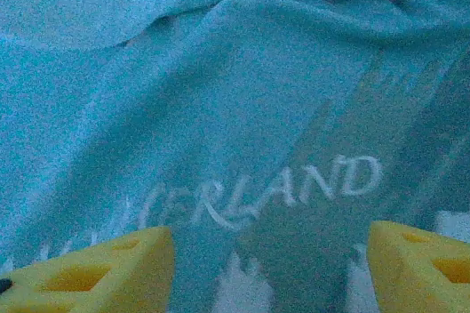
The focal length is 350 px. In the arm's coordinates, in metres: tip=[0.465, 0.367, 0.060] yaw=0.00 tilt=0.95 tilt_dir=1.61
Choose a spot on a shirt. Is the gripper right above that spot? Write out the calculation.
Shirt: pixel (246, 71)
Going straight down, the gripper lands at: (274, 253)
Offset right in the image ≈ -0.011 m
Offset up in the image ≈ 0.076 m
Image right, in the arm's axes = (cos(yaw), sin(yaw)) = (cos(0.00), sin(0.00)) = (1.000, 0.000)
Image up, in the arm's axes = (-sin(yaw), cos(yaw)) = (0.000, 1.000)
Move = offset right × image right + offset up × image up = -0.011 × (1.000, 0.000) + 0.076 × (0.000, 1.000) = (-0.011, 0.076) m
Target = tip + move = (0.465, 0.367) + (-0.011, 0.076) = (0.454, 0.443) m
Length of the move = √((-0.011)² + 0.076²) = 0.077 m
Lined up (within 0.02 m)? 0.077 ≥ 0.02, so no
